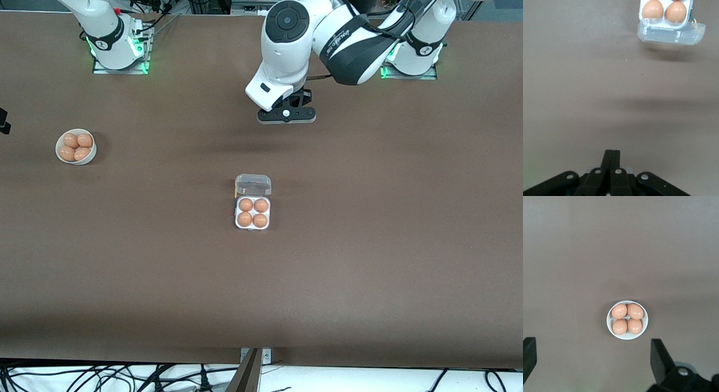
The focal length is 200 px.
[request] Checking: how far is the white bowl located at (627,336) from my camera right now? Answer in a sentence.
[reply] Relative to the camera, the white bowl located at (627,336) sits at a depth of 56.6 centimetres.
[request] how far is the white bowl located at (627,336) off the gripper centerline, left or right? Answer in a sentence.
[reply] The side offset from the fingertips to the white bowl located at (627,336) works out to 7.2 centimetres right.
